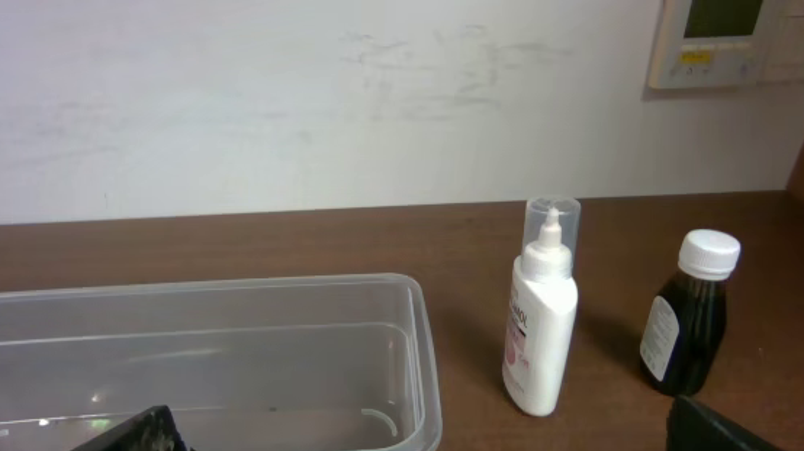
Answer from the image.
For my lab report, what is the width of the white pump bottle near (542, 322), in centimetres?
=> Looks like 4.0 centimetres.
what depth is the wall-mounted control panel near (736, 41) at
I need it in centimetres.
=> 53.6 centimetres.
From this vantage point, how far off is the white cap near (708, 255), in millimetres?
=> Close to 279 millimetres.
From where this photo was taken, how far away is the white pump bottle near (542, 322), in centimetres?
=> That's 27.4 centimetres.
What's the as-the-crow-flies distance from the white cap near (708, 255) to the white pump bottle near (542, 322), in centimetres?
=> I get 10.9 centimetres.
